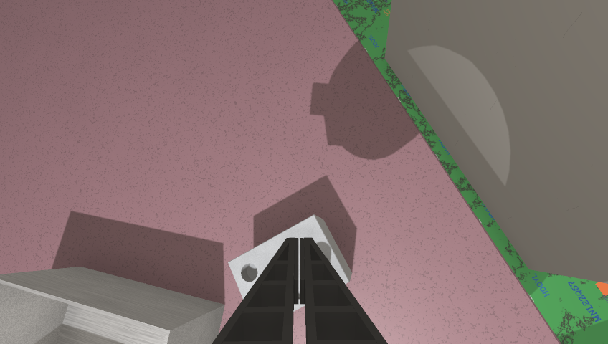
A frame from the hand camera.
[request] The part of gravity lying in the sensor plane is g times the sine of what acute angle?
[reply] approximately 17 deg
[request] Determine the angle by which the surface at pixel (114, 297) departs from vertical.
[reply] approximately 0 deg
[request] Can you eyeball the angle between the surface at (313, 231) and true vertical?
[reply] approximately 90 deg
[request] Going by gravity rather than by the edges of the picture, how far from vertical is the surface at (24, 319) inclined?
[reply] approximately 0 deg
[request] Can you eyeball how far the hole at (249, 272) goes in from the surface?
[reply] approximately 1.3 cm
